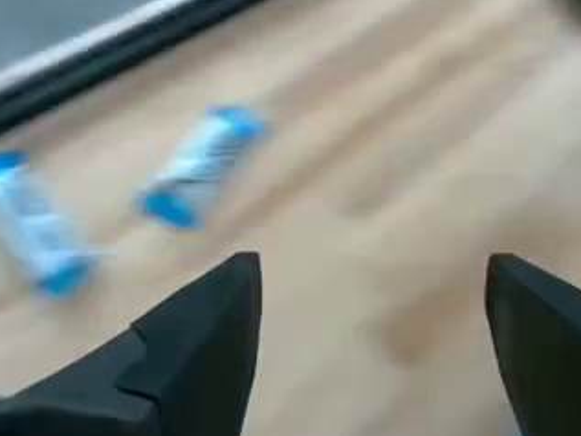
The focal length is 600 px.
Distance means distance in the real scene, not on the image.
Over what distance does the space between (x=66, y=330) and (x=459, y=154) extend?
29.3 cm

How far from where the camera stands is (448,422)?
364mm

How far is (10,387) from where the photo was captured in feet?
1.078

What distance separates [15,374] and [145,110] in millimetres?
180

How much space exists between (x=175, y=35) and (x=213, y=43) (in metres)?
0.029

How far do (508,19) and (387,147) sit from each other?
0.193 meters

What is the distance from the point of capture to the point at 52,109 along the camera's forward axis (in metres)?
0.391

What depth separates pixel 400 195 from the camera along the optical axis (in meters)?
0.418

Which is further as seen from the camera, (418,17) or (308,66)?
(418,17)

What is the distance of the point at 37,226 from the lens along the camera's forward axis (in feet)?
1.136

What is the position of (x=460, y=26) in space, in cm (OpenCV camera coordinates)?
(14.7, -16.5, 49.3)

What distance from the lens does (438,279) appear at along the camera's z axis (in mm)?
398

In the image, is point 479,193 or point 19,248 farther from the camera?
point 479,193

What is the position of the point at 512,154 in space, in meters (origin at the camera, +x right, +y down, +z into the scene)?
(0.173, -0.049, 0.451)

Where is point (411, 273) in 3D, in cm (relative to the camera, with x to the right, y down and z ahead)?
(8.1, 3.7, 39.6)

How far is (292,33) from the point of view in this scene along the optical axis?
45.5 centimetres

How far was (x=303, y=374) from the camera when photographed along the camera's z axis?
1.178 ft

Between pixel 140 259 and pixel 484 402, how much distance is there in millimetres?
231

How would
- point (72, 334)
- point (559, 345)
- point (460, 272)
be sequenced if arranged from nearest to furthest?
point (559, 345), point (72, 334), point (460, 272)

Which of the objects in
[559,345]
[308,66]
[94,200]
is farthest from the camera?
[308,66]

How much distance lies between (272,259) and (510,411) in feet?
0.585

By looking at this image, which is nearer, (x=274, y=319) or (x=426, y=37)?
(x=274, y=319)

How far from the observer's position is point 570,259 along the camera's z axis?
425mm
